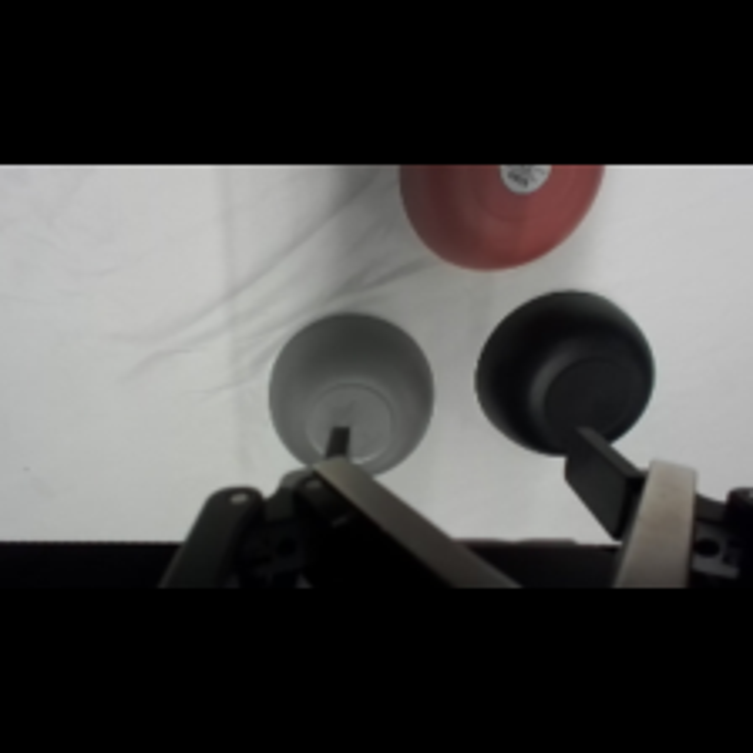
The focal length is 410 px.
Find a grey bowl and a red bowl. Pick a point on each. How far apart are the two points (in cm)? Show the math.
Grey bowl: pixel (351, 391), depth ≈ 37.0 cm
Red bowl: pixel (499, 206), depth ≈ 33.8 cm
Gap across the image ≈ 19.9 cm
Depth gap = 37.0 - 33.8 = 3.2 cm
Distance = √(gap across the image² + depth gap²) = √(19.9² + 3.2²) = 20.2 cm
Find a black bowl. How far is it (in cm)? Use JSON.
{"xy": [563, 374], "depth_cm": 38.5}
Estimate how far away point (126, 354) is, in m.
0.41
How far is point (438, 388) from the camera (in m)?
0.44
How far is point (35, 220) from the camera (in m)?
0.36
